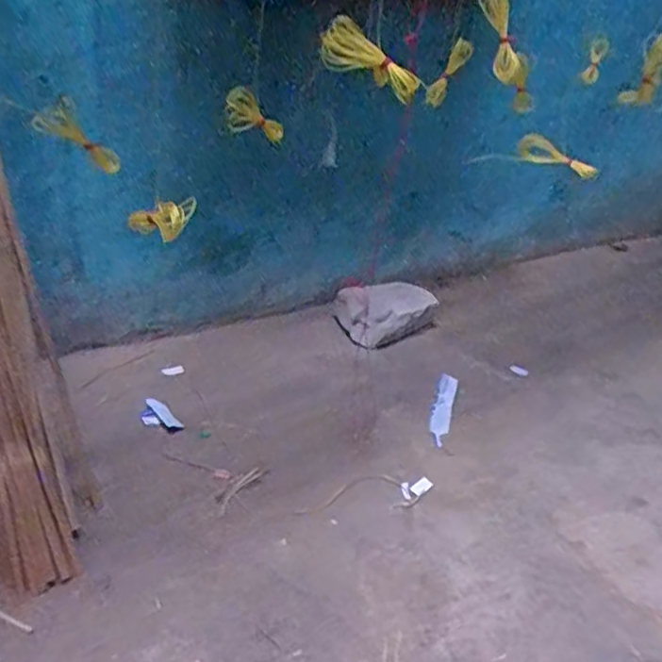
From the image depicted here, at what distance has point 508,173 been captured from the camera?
1.420 metres

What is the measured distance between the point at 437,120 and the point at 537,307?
504 mm

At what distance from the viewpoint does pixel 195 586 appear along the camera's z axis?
2.698ft

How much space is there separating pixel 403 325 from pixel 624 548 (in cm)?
55.7

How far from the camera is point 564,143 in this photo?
56.29 inches

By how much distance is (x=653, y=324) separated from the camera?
1.528m

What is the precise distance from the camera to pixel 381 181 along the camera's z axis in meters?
1.256

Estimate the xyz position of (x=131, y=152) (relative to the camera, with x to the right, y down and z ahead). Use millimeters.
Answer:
(-271, -243, 897)

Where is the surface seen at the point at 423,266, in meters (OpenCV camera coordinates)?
(0.206, -0.143, 1.462)

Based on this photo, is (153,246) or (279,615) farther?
(153,246)

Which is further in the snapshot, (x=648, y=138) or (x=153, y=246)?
(x=648, y=138)

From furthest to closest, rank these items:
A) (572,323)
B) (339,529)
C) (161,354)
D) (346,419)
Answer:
(572,323) → (161,354) → (346,419) → (339,529)

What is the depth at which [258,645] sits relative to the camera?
75.9cm

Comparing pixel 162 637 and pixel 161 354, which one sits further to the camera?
pixel 161 354

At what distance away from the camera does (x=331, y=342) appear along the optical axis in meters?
1.267

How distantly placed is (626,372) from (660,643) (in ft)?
2.111

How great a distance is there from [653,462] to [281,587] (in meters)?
0.663

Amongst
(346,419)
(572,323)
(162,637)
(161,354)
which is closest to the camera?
(162,637)

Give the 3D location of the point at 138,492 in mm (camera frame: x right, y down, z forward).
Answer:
(-272, 228, 931)

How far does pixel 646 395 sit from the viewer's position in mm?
1269

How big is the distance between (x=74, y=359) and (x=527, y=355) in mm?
865

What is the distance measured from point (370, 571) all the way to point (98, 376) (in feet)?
1.844

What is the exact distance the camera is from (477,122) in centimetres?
128.4
